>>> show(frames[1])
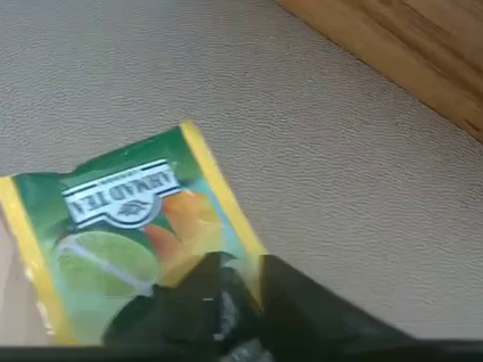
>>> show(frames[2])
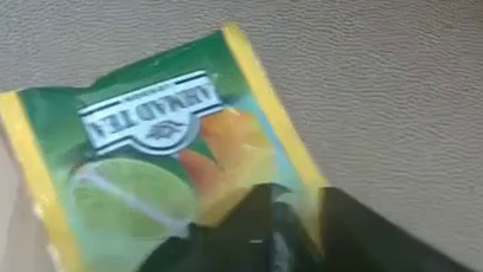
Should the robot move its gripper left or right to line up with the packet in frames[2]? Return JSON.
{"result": "left"}
